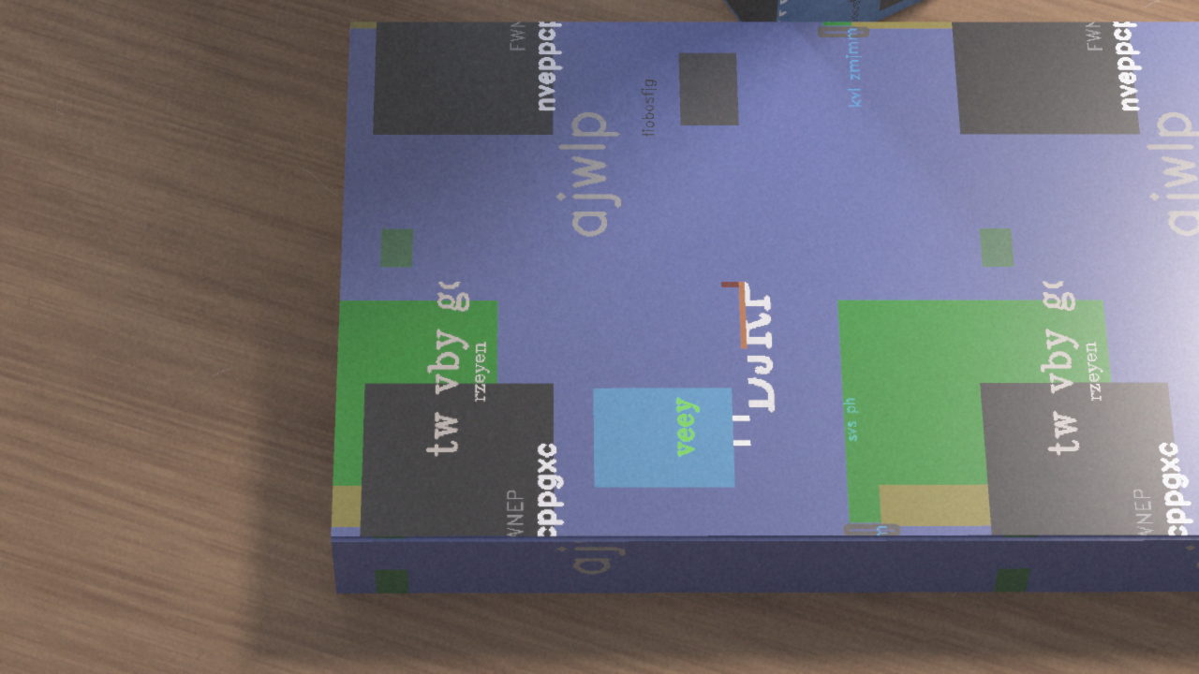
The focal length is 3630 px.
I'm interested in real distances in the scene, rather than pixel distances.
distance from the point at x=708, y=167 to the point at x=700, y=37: 4cm.
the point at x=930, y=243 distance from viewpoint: 95cm.
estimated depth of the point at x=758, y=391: 93cm.
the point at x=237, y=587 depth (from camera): 93cm.
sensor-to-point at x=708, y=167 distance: 97cm.
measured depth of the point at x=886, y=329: 94cm.
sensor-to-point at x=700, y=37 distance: 99cm.
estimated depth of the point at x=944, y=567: 92cm.
